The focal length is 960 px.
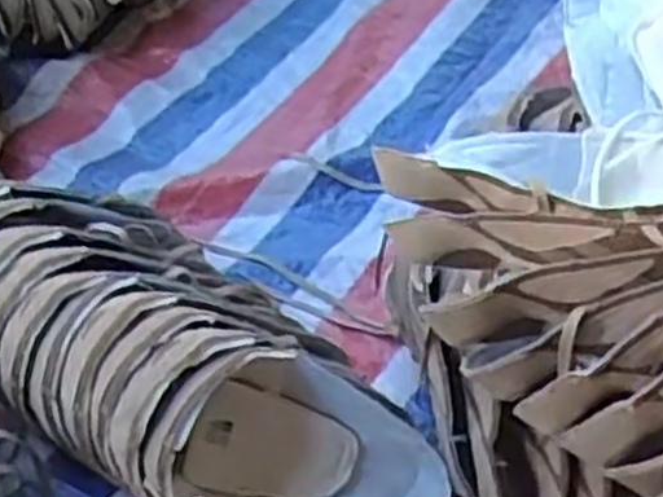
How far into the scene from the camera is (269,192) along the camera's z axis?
43.15 inches

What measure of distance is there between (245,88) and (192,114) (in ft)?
0.255

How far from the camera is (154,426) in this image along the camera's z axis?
73.8 centimetres

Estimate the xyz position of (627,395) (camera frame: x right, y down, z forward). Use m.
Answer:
(0.194, 0.097, 0.645)

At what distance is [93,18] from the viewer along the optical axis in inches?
48.35

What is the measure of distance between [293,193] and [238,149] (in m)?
0.090

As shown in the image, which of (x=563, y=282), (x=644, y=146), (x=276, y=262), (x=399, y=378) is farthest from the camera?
(x=276, y=262)

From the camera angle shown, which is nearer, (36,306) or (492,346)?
(492,346)

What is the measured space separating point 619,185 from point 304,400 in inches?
12.37

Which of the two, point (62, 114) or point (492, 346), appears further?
point (62, 114)

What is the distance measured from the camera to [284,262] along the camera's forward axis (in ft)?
3.479

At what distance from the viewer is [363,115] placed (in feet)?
3.889

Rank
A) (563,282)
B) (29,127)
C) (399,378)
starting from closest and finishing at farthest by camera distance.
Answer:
(563,282) → (399,378) → (29,127)

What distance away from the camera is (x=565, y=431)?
2.168 feet

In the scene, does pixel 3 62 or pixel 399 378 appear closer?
pixel 399 378

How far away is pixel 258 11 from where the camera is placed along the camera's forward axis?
1368 mm

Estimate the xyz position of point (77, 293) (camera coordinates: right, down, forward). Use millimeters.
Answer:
(-218, 38, 816)

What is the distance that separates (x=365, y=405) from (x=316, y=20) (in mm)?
708

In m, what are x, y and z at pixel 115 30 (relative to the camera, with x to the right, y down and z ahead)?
(-0.297, -0.300, 1.316)

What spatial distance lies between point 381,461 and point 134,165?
0.526m

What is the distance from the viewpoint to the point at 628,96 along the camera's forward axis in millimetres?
861

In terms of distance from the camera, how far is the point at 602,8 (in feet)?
2.975

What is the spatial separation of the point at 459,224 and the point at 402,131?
0.532 metres
